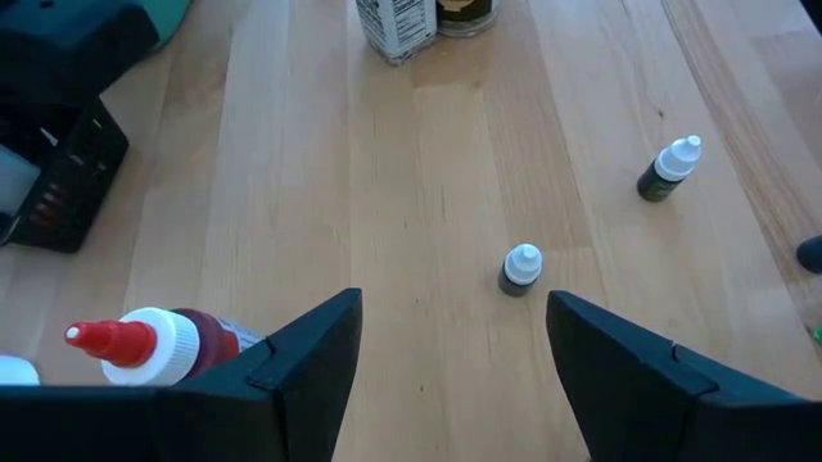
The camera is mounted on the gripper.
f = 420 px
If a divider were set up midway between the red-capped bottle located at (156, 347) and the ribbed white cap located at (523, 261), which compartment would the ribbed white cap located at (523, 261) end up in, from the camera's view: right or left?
right
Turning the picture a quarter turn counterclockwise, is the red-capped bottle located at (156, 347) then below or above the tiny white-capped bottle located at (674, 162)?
below
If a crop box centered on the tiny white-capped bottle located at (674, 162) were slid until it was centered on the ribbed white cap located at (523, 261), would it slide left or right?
left
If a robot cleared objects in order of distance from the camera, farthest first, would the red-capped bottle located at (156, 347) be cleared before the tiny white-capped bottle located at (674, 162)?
no
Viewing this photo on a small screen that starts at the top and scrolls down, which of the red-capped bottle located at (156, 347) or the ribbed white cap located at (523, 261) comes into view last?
the red-capped bottle
